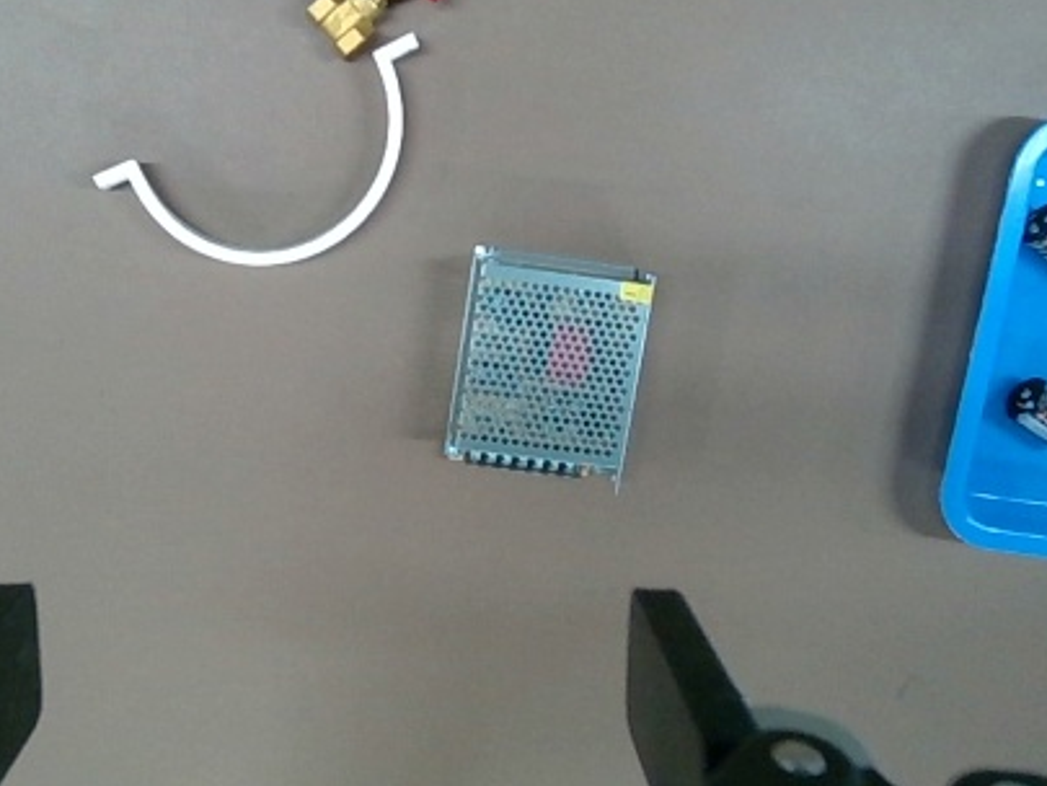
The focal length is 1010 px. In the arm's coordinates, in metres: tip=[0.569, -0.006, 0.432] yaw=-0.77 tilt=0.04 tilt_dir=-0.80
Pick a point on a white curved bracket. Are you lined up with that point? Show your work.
White curved bracket: pixel (125, 174)
Going straight down, the gripper lands at: (352, 304)
Offset right in the image ≈ -0.126 m
Offset up in the image ≈ 0.080 m
Image right, in the arm's axes = (cos(yaw), sin(yaw)) = (cos(-0.77), sin(-0.77)) = (0.718, -0.696)
Image up, in the arm's axes = (-sin(yaw), cos(yaw)) = (0.696, 0.718)
Move = offset right * image right + offset up * image up = -0.126 * (0.718, -0.696) + 0.080 * (0.696, 0.718) = (-0.035, 0.145) m
New position = tip + move = (0.569, -0.006) + (-0.035, 0.145) = (0.534, 0.139) m
Distance to move = sqrt((-0.035)^2 + 0.145^2) = 0.149 m
Lined up (within 0.02 m)? 0.149 >= 0.02, so no
